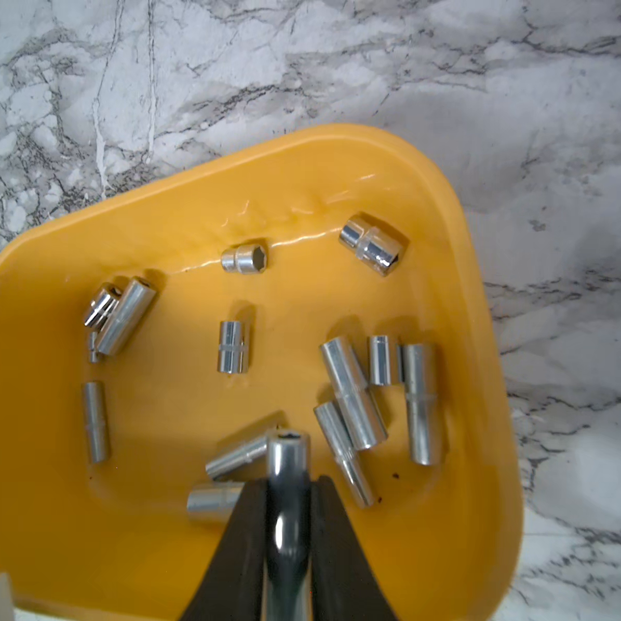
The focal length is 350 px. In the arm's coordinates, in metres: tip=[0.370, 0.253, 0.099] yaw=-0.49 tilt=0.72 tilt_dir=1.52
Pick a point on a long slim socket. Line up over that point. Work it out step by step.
Long slim socket: at (326, 412)
Going straight down, the gripper lands at: (291, 502)
Gap right in the picture: about -0.009 m (measured parallel to the ground, though from here the point appears right of the landing spot)
Gap up in the picture: about 0.015 m
Picture right, in the arm's axes = (cos(yaw), sin(yaw)) = (cos(-0.49), sin(-0.49)) = (0.882, -0.471)
Picture up, in the arm's axes = (-sin(yaw), cos(yaw)) = (0.471, 0.882)
Move = gap right * picture right + gap up * picture up = -0.009 * (0.882, -0.471) + 0.015 * (0.471, 0.882) = (-0.001, 0.017) m
Goal = tip + move = (0.370, 0.253) + (-0.001, 0.017) = (0.369, 0.270) m
Distance to move = sqrt((-0.001)^2 + 0.017^2) = 0.017 m
Lined up to begin with (within 0.02 m)? 0.017 < 0.02, so yes
